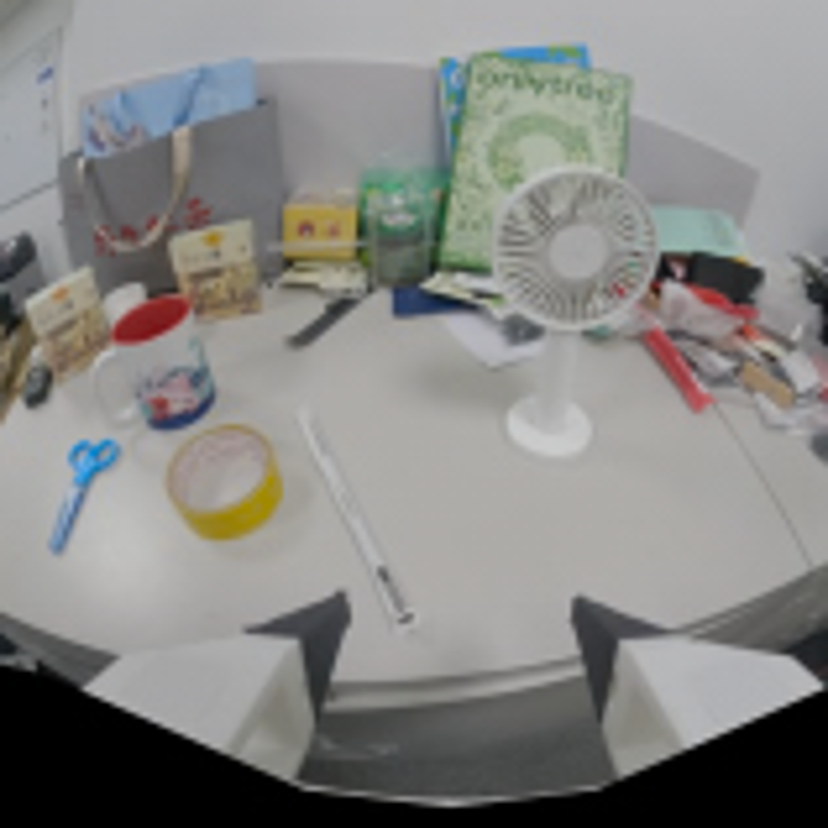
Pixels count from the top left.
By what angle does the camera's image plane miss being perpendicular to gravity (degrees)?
48
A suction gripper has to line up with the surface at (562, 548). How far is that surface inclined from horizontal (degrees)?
0
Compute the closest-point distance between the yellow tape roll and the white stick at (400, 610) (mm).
29
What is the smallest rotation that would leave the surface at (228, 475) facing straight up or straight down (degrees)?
2
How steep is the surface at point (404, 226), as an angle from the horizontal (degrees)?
81
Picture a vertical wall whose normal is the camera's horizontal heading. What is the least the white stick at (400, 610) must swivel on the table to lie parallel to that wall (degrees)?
65
